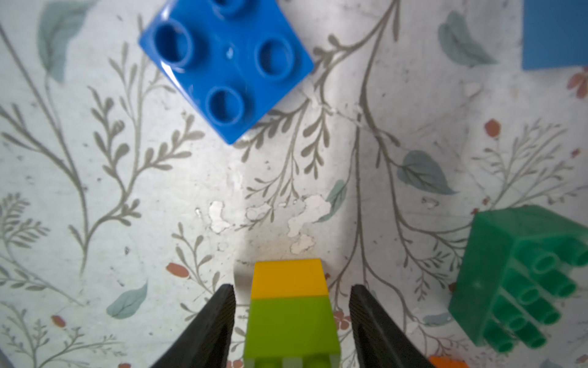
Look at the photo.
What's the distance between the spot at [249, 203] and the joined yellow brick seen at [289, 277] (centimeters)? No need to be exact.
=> 4 cm
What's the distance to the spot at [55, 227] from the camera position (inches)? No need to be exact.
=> 3 in
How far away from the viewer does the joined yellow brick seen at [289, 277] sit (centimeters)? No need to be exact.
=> 9 cm
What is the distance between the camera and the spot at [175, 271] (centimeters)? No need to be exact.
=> 10 cm
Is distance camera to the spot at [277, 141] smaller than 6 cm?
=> no
